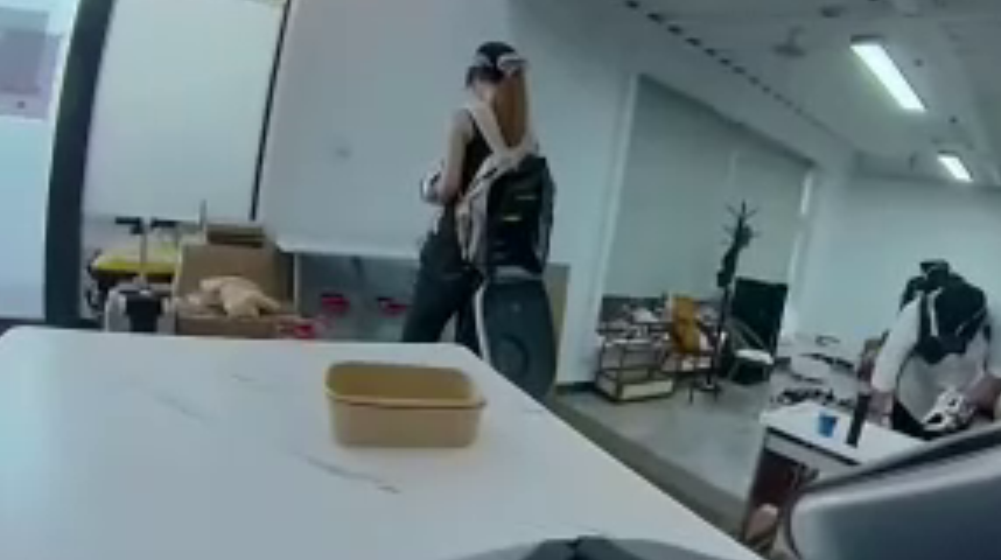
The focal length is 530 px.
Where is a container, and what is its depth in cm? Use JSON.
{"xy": [404, 404], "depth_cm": 49.7}
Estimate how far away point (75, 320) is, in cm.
215.1
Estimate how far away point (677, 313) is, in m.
4.502
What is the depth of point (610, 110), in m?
3.808
